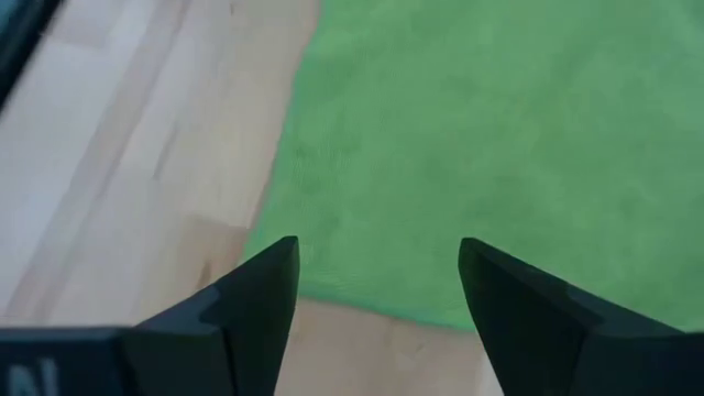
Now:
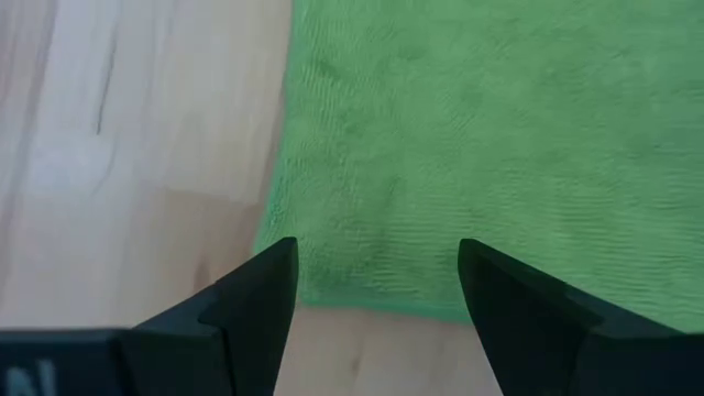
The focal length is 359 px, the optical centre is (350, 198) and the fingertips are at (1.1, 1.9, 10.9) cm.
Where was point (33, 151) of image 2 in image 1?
[107, 193]
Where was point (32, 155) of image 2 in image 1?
[106, 197]
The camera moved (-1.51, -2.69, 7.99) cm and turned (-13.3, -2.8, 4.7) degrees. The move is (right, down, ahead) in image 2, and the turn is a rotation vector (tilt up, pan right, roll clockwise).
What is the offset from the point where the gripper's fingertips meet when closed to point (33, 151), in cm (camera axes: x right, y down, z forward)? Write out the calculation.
Same point in image 1: (107, 193)
Lens distortion: small
Without the rotation = (107, 193) rotated by (13.3, 2.8, -4.7) degrees = (123, 129)
Disparity in x = 123 - 33 = 90 px
Pixels from centre = 123 - 350 = -227 px
Depth = (focal length × move right - pixels from centre × move ahead) / disparity = (359 × (-1.51) - (-227) × 7.99) / 90 = (-542.09 - (-1813.73)) / 90 = 1271.64 / 90 = 14.1 cm
Right of the camera ≈ -12.6 cm
Down from the camera ≈ -1.9 cm
From the fingertips = (right, down, depth) - fingertips = (-12.6, -1.9, 14.1) - (1.1, 1.9, 10.9) = (-13.7, -3.8, 3.2) cm
Would the fingertips close on that exact spot? no
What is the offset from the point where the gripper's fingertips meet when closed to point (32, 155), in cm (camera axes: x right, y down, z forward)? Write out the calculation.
Same point in image 1: (106, 197)
Lens distortion: small
Without the rotation = (106, 197) rotated by (13.3, 2.8, -4.7) degrees = (123, 133)
Disparity in x = 123 - 32 = 91 px
Pixels from centre = 123 - 350 = -227 px
Depth = (focal length × move right - pixels from centre × move ahead) / disparity = (359 × (-1.51) - (-227) × 7.99) / 91 = (-542.09 - (-1813.73)) / 91 = 1271.64 / 91 = 14.0 cm
Right of the camera ≈ -12.6 cm
Down from the camera ≈ -1.7 cm
From the fingertips = (right, down, depth) - fingertips = (-12.6, -1.7, 14.0) - (1.1, 1.9, 10.9) = (-13.7, -3.6, 3.1) cm
Would the fingertips close on that exact spot? no
